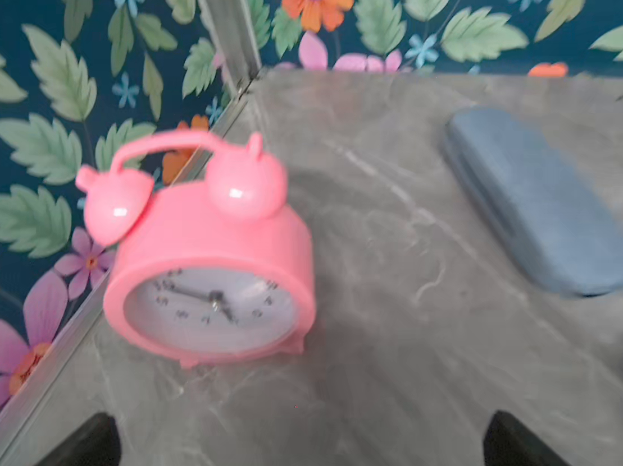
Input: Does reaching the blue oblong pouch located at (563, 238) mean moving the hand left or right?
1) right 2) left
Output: 1) right
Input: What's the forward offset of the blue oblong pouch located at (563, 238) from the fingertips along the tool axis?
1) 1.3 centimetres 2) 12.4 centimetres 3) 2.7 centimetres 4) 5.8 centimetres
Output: 2) 12.4 centimetres
